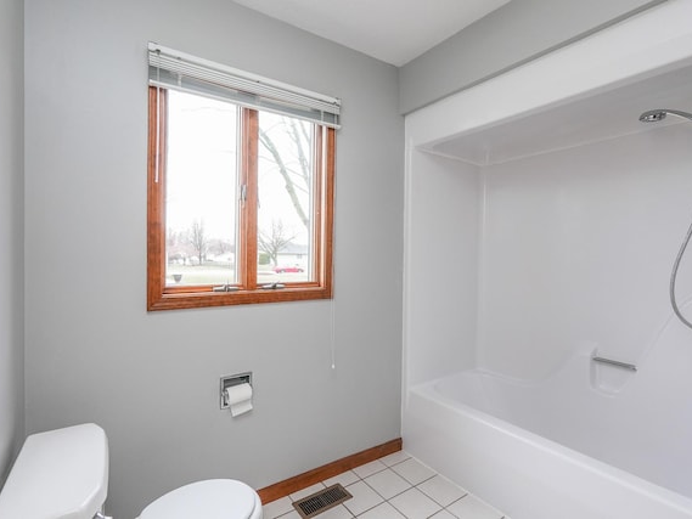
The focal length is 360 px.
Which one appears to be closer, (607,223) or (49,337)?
(49,337)

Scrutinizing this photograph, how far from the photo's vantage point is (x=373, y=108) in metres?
2.24

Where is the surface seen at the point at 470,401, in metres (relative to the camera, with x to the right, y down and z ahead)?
(0.88, 1.01, 2.55)

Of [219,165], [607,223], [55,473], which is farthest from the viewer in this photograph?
[607,223]

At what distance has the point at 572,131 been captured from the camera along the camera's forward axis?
2.10 metres

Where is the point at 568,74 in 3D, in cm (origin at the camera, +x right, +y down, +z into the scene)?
(95, -79, 155)

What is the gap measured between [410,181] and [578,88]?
3.34 feet

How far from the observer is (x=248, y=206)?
6.03 feet

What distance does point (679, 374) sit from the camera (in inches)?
73.6

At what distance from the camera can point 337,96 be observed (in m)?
2.08

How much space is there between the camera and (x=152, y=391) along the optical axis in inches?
61.4

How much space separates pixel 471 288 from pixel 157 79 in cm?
236

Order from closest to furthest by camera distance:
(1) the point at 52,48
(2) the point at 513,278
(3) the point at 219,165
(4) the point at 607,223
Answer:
(1) the point at 52,48, (3) the point at 219,165, (4) the point at 607,223, (2) the point at 513,278

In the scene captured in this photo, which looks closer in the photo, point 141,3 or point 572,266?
point 141,3

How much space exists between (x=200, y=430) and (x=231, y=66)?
1.76 metres

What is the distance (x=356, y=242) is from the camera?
2190 millimetres

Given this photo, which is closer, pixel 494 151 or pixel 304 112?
pixel 304 112

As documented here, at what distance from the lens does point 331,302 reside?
2096 millimetres

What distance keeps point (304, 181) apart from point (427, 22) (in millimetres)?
1056

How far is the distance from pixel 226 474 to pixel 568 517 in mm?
1560

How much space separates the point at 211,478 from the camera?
5.62 feet

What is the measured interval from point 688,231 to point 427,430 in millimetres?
1718

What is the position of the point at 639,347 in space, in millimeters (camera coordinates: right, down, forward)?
(1640, 491, 2040)
